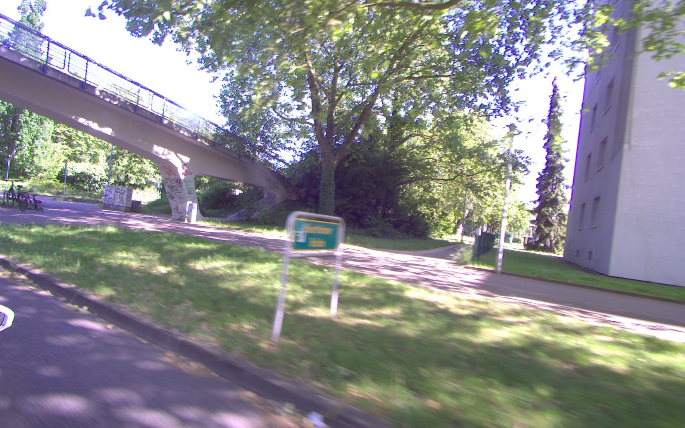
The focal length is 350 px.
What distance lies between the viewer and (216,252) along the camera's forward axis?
27.9 ft

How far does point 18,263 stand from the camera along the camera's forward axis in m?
5.89

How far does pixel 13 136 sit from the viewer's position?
130 feet

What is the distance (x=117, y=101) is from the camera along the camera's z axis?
14.6 m

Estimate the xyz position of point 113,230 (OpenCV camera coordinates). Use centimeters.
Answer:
(-715, 20, 1092)

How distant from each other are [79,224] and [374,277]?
1117cm

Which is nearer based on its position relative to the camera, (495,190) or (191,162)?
(191,162)

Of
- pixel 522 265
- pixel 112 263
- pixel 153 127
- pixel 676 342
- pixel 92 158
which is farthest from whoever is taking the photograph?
pixel 92 158

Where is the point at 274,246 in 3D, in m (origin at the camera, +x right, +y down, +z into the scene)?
(-2.34, 0.75, 11.80)

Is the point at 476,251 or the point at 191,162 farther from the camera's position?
the point at 191,162

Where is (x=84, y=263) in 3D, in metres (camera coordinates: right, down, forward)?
(-4.44, 0.66, 6.01)

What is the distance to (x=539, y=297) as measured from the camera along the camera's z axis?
7.95 metres

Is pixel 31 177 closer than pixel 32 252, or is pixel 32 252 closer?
pixel 32 252

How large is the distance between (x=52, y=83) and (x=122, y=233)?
7.44 metres

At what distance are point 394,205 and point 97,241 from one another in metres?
20.5

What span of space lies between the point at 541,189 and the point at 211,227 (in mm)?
26623

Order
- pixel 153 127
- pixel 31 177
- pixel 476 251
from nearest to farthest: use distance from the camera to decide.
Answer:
pixel 476 251, pixel 153 127, pixel 31 177

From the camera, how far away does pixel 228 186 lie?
27.8 metres

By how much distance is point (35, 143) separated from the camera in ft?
127

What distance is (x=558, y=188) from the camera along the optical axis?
29039mm

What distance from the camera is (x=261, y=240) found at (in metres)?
13.6

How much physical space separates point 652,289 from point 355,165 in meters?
18.6

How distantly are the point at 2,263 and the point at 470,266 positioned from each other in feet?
37.6
